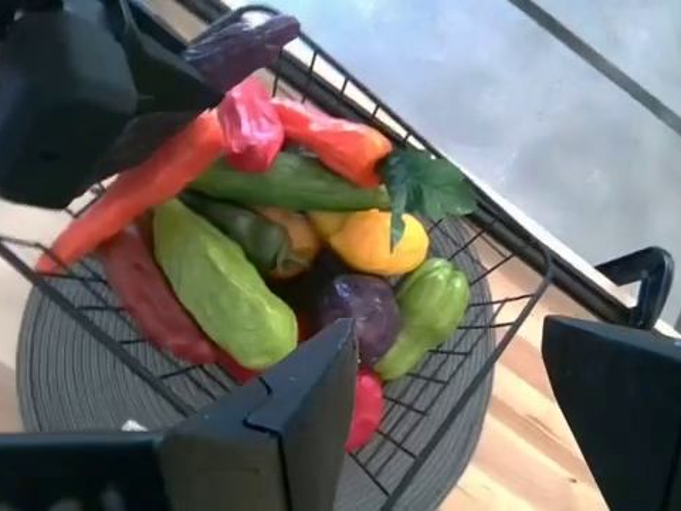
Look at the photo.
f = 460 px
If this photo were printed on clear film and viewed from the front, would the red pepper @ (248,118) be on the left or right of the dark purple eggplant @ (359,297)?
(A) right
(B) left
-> (B)
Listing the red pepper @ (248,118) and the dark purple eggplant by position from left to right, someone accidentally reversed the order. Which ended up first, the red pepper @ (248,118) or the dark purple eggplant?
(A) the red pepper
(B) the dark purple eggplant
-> (B)
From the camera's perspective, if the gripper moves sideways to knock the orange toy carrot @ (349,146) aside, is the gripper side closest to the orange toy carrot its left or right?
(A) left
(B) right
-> (A)
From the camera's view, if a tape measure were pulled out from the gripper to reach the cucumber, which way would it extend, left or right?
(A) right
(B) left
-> (B)
